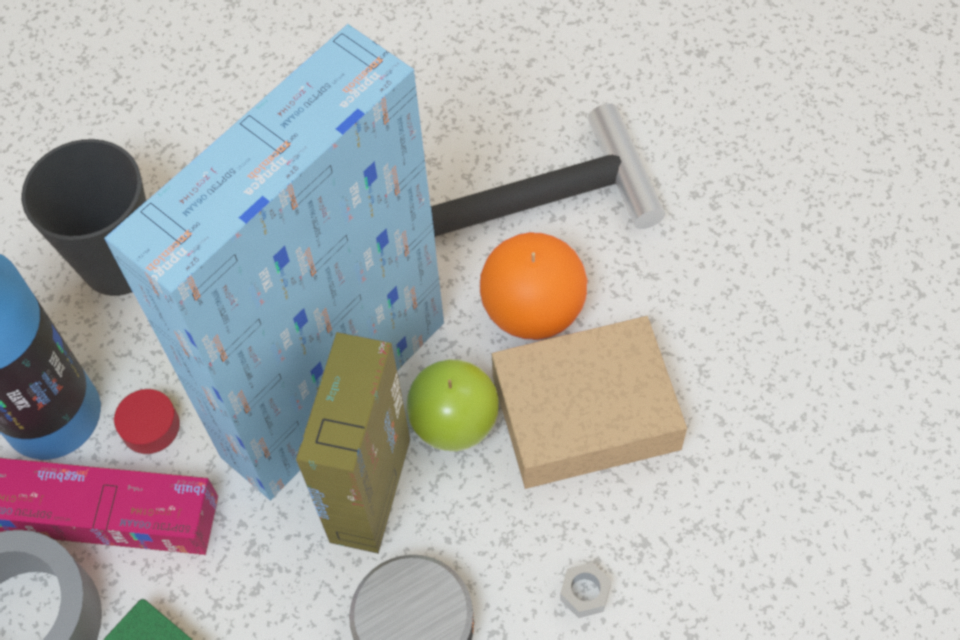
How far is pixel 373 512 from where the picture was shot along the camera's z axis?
949 millimetres

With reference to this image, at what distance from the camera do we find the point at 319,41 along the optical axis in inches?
48.09

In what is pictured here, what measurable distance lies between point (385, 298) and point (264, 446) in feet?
0.433

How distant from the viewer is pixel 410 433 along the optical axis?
3.425 ft

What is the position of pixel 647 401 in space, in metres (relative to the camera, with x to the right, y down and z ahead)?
(0.121, 0.059, 1.003)

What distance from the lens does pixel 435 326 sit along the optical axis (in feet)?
3.527

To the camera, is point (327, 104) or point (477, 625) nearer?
point (327, 104)

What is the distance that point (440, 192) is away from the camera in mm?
1144

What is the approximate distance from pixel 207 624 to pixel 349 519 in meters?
0.136

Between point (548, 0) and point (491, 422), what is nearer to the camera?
point (491, 422)

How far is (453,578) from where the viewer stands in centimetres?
95.4

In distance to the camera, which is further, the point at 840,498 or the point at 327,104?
the point at 840,498

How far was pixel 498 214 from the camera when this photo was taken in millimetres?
1114

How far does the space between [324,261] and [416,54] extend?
1.328 ft

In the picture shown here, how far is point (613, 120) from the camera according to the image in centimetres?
113.9

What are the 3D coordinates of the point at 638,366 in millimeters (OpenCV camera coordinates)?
(116, 34, 1016)

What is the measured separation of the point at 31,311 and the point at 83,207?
20.2cm
